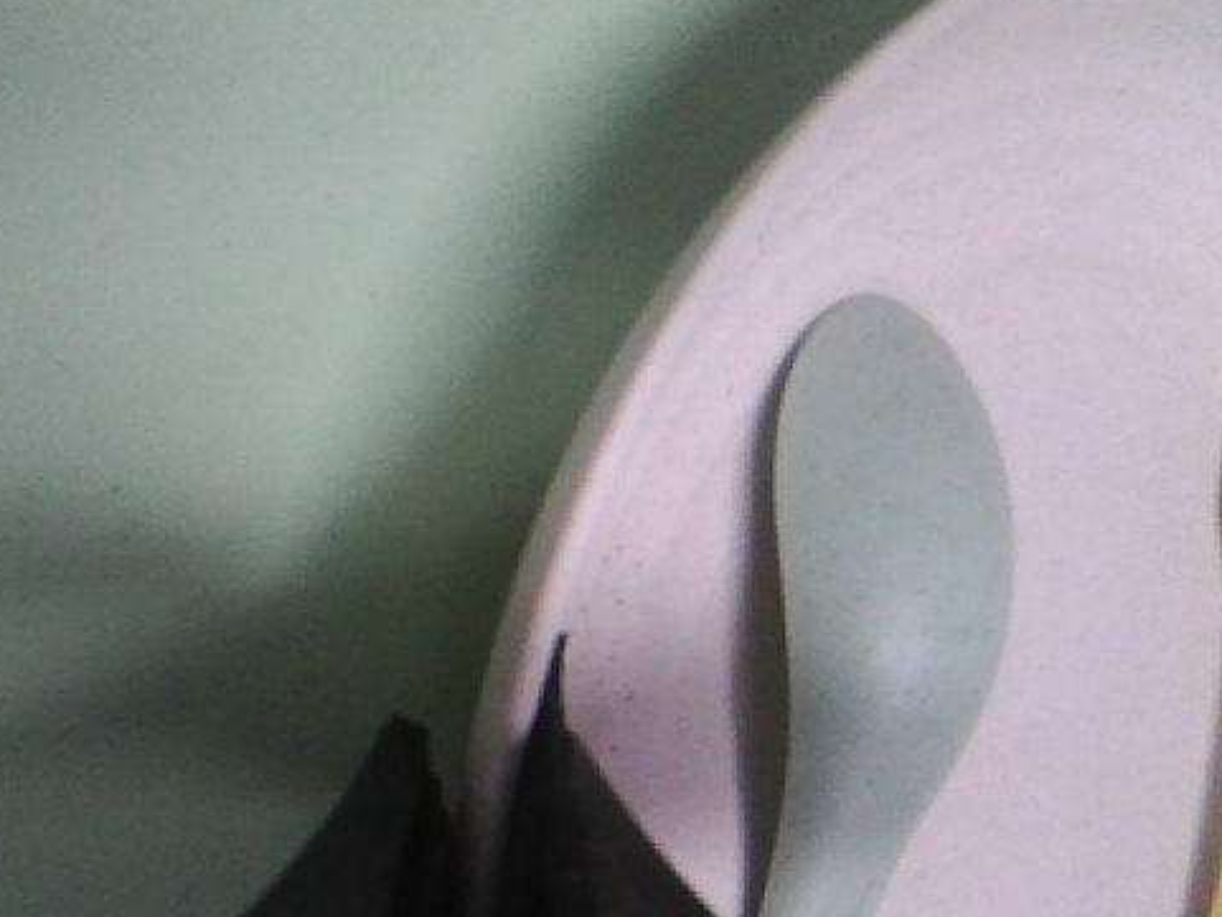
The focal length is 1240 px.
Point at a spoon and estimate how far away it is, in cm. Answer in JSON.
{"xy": [887, 466], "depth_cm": 15.8}
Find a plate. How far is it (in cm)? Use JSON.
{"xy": [1058, 166], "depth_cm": 16.9}
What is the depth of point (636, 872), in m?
0.092
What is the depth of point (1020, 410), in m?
0.178
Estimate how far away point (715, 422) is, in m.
0.149
